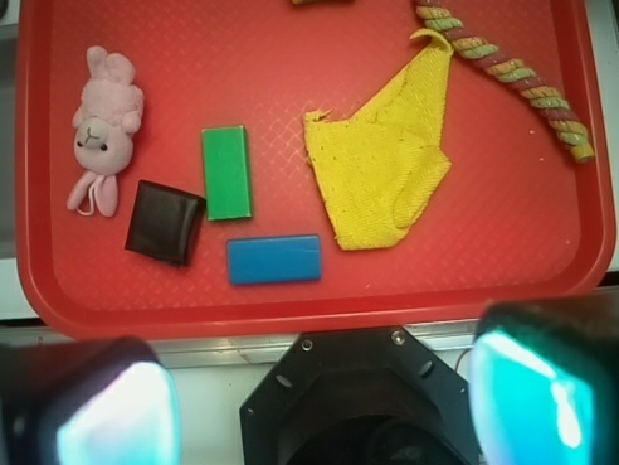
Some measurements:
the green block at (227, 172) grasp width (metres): 0.033
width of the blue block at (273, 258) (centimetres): 3.1
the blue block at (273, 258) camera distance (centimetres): 28.8
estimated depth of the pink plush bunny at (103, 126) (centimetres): 27.9
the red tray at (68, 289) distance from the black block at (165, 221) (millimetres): 94
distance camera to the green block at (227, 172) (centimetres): 29.0
